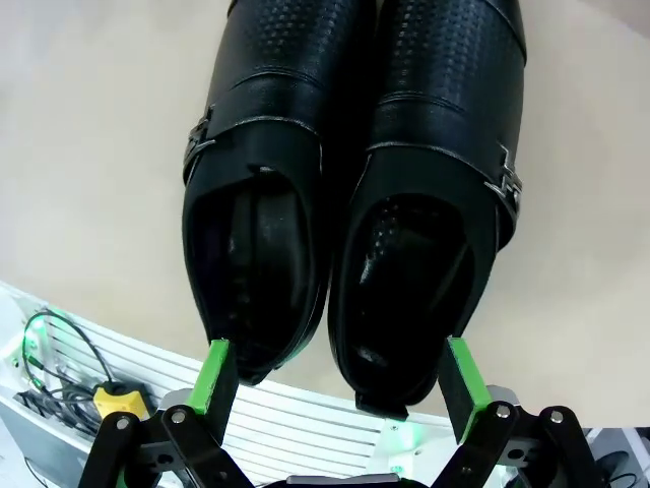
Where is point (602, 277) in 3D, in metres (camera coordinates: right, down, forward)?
(0.200, 0.018, 0.212)

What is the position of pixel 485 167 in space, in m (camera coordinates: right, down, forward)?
(0.060, -0.031, 0.127)

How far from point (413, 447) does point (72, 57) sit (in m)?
0.576

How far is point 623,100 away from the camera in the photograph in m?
0.170

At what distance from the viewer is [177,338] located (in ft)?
0.930

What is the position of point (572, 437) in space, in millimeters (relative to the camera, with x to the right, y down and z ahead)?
(70, 53, 78)

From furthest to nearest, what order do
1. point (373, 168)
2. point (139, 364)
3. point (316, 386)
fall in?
point (139, 364)
point (316, 386)
point (373, 168)

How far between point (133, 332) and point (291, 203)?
237 mm

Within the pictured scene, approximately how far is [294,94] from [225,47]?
57 mm

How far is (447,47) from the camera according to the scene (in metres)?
0.130

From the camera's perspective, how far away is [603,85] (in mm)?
170

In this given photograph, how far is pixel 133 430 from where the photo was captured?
83 mm

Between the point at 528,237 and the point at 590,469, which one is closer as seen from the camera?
the point at 590,469

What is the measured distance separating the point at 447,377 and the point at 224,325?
0.328 feet

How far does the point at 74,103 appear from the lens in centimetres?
23.0

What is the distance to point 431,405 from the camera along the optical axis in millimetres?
267

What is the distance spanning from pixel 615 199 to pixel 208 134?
0.825 ft

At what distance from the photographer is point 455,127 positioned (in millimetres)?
126

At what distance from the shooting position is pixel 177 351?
289mm

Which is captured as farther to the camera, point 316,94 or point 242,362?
point 242,362

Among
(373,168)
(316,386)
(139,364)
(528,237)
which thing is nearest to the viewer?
(373,168)

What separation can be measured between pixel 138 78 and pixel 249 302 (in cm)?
18.3
